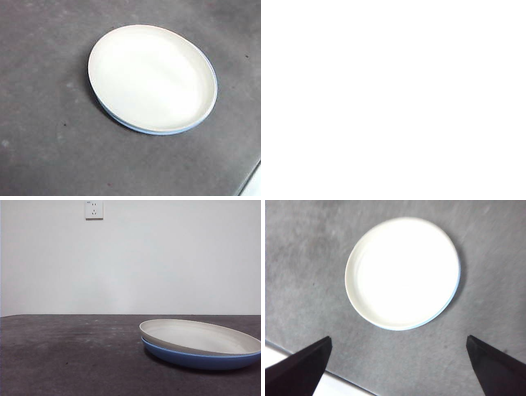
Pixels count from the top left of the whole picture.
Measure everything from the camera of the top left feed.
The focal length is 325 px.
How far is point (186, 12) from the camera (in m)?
0.637
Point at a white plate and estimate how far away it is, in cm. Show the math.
Location: (152, 77)
Opposite edges: (91, 50), (211, 110)
Size in pixels = sqrt((211 - 91)^2 + (110 - 50)^2) = 134 px
Real size ≈ 21.1 cm
Distance = focal length * real size / size in pixels = 325 * 21.1 / 134 = 51.2 cm
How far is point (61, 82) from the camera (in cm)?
50.6
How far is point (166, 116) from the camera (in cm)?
51.0
